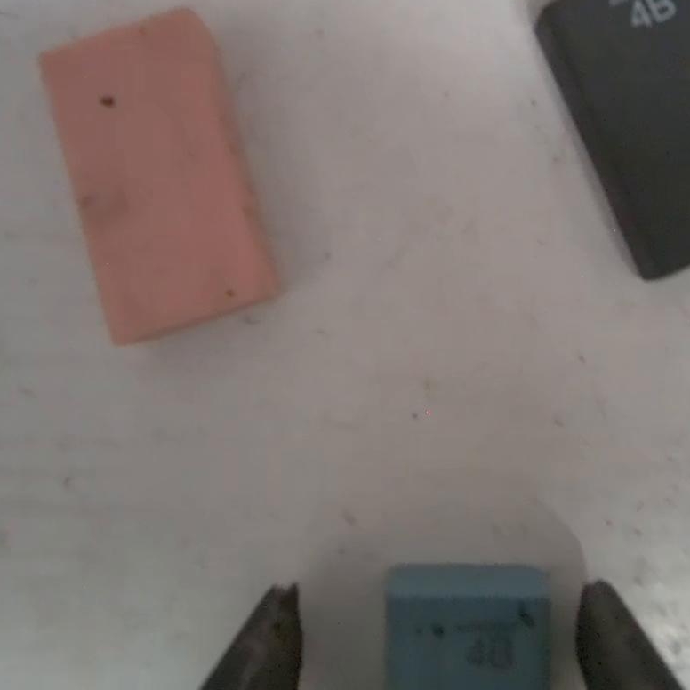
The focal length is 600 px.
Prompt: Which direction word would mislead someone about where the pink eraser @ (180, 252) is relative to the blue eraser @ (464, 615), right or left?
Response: right

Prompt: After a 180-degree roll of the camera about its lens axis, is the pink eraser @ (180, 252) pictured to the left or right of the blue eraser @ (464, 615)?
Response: right

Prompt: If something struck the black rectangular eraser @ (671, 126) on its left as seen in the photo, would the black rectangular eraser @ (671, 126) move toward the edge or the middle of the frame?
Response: the edge

